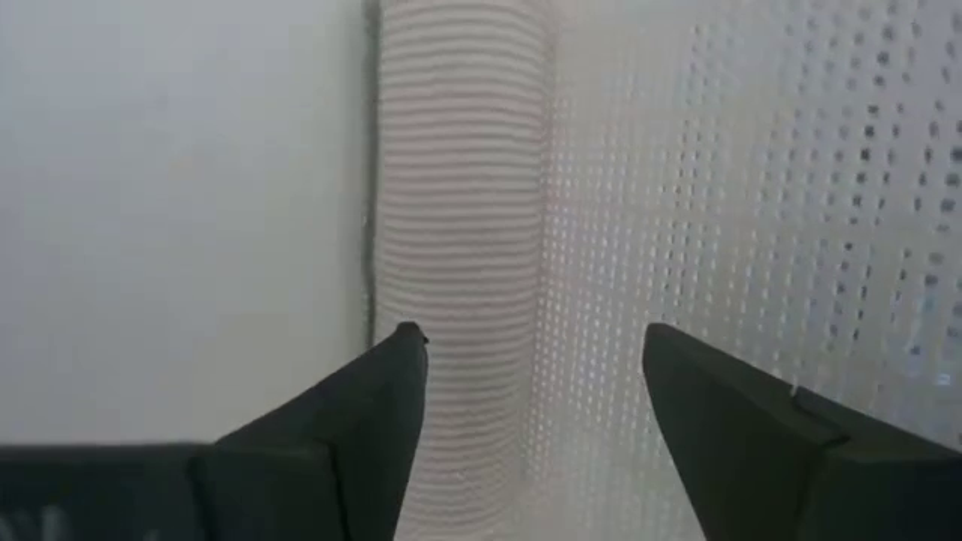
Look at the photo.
- Euclidean distance, fingertips → the pale ribbed roll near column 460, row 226?
- About 39 mm
